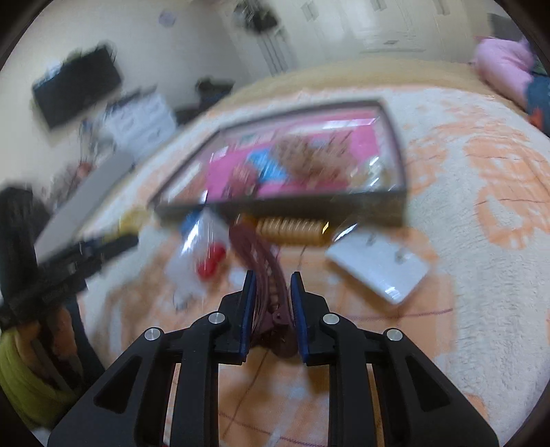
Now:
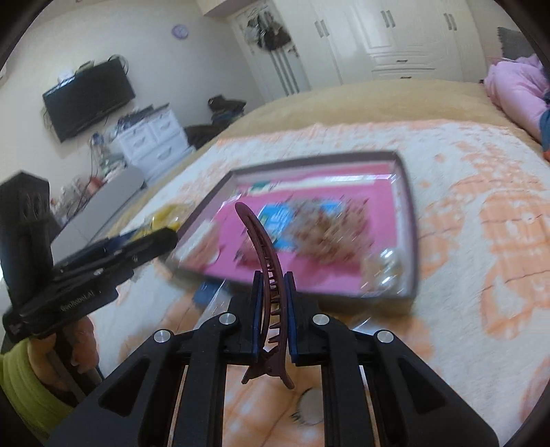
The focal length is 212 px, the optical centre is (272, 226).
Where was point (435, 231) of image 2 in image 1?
[420, 159]
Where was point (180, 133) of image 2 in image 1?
[168, 114]
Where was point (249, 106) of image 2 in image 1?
[237, 85]
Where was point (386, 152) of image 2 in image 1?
[369, 101]
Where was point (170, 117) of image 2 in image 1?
[158, 100]
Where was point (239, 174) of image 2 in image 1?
[227, 131]
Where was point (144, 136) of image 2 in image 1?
[133, 120]
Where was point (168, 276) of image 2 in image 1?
[157, 225]
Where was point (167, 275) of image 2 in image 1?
[156, 224]
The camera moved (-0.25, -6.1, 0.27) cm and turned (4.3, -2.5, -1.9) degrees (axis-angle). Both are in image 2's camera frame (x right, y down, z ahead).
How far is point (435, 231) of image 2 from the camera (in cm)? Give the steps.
In image 1: (420, 159)
Lens distortion: too large to triangulate
Estimated depth: about 17.9 cm
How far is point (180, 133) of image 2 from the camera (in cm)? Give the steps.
In image 1: (168, 114)
Lens distortion: too large to triangulate
Estimated depth: about 152.6 cm
